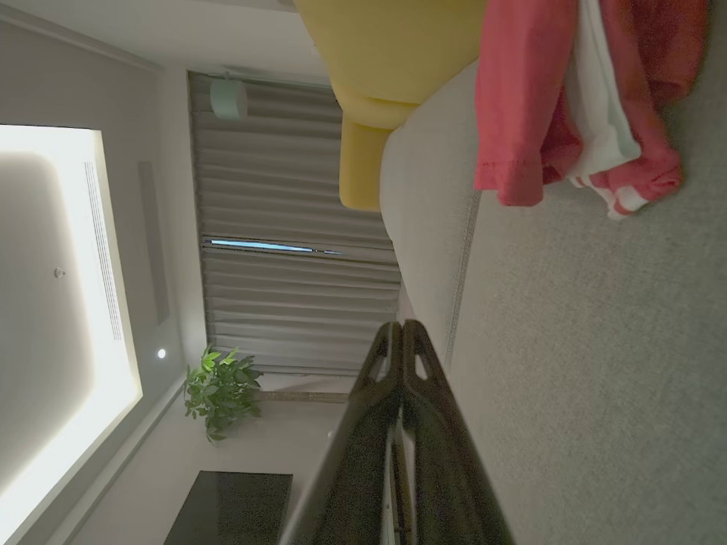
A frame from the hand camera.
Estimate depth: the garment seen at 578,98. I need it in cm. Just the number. 15.4
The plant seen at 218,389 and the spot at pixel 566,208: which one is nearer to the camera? spot at pixel 566,208
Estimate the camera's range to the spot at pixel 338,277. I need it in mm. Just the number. 3983
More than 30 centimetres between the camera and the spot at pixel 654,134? no
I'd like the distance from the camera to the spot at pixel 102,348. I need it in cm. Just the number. 317.7
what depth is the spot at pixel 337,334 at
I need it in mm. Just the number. 4185
